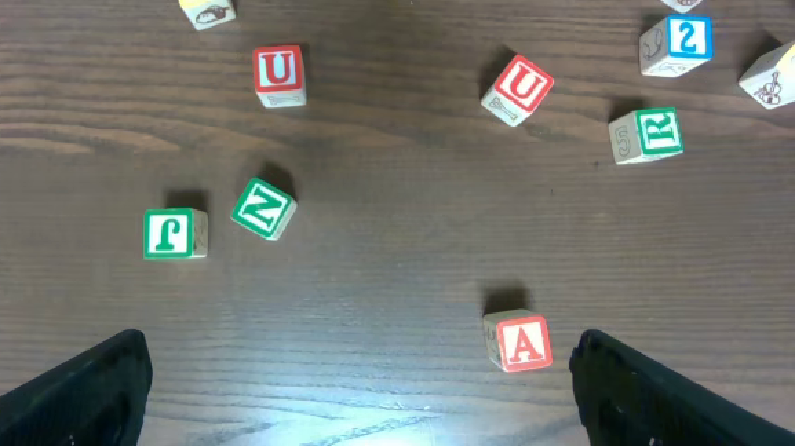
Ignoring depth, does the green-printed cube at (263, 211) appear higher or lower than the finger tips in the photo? In the photo, the green-printed cube at (263, 211) appears higher than the finger tips.
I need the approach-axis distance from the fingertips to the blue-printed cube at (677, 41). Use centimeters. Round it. Around 24 cm to go.
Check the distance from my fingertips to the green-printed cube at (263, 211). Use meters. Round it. I estimate 0.19 m.
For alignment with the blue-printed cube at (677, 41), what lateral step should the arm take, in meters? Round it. Roughly 0.21 m right.
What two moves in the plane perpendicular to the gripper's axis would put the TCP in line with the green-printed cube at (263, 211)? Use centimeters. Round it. It's 6 cm left and 5 cm down.
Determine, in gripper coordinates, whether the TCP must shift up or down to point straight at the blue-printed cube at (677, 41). Go up.
